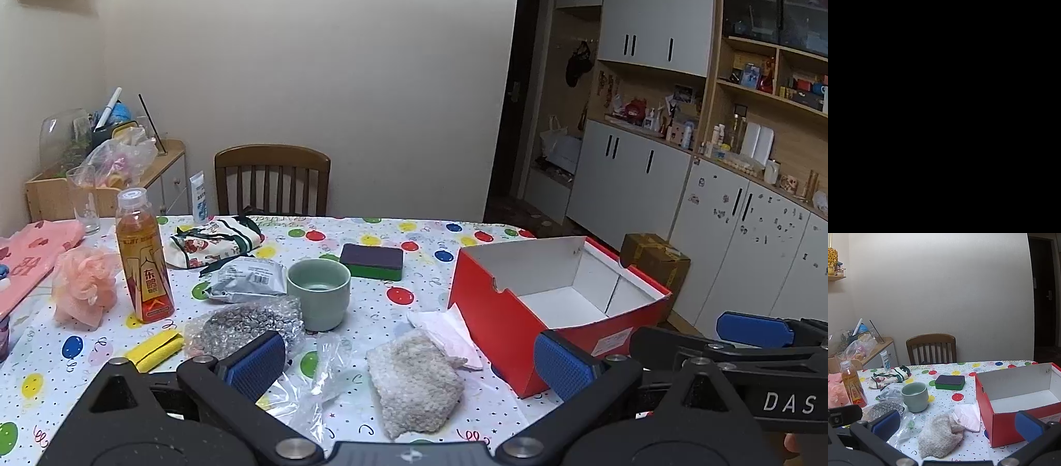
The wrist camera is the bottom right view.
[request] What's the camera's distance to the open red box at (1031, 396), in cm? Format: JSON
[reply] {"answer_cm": 54.9}
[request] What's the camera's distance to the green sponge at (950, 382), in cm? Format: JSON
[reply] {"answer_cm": 64.9}
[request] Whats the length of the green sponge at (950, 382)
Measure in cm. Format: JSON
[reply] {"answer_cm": 11.5}
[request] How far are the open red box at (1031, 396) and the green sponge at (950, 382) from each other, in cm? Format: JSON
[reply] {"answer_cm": 29.2}
